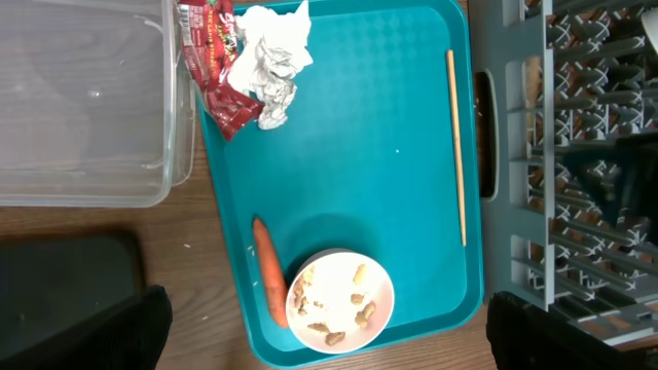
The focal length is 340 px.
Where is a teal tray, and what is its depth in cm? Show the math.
Position in the image: (343, 178)
Edge pixels: (215, 190), (476, 170)
Apparent span = sqrt((476 - 215)**2 + (190 - 170)**2) = 262 px
True span ~ 30.2 cm
Depth = focal length * true span / apparent span = 340 * 30.2 / 262 = 39.2 cm
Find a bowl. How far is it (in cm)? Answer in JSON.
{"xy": [334, 263], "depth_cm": 39.0}
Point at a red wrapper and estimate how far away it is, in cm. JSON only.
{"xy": [209, 36], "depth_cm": 31.5}
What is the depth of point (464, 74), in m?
0.38
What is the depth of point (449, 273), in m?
0.43
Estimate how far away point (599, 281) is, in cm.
43.7
